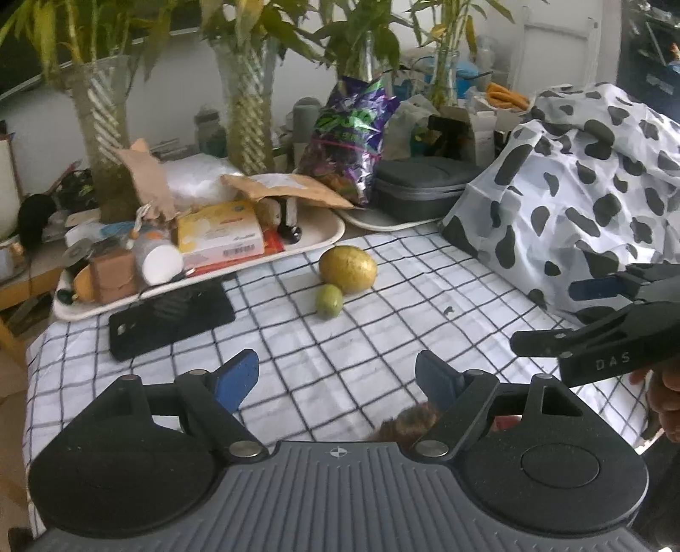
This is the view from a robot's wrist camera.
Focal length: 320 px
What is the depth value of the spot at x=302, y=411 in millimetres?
244
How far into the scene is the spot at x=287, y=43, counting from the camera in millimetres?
329
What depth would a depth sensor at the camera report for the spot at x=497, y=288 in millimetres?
380
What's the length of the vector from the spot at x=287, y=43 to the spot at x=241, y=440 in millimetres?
445
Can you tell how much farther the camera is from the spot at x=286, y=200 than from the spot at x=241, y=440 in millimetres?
372
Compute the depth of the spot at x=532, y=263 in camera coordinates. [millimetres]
371
